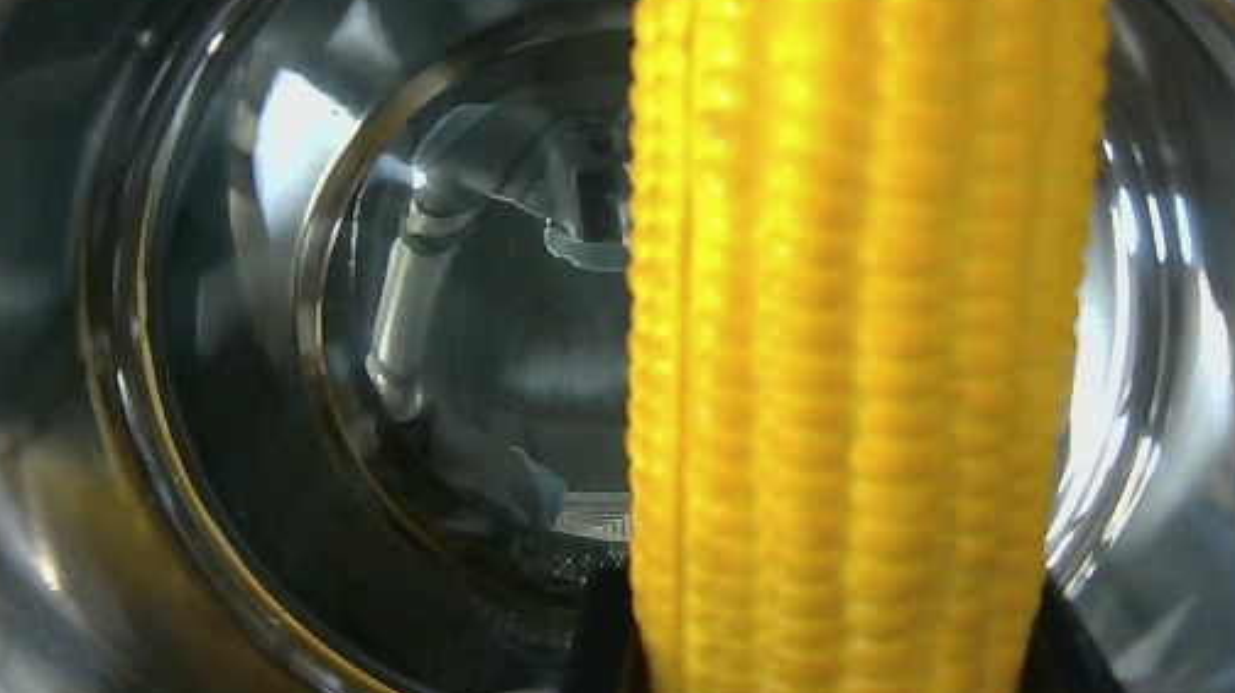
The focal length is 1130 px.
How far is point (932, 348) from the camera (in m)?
0.108
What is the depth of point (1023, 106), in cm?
10.4
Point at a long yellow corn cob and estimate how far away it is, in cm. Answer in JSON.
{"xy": [871, 33], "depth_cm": 9.9}
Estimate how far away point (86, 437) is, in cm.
19.6
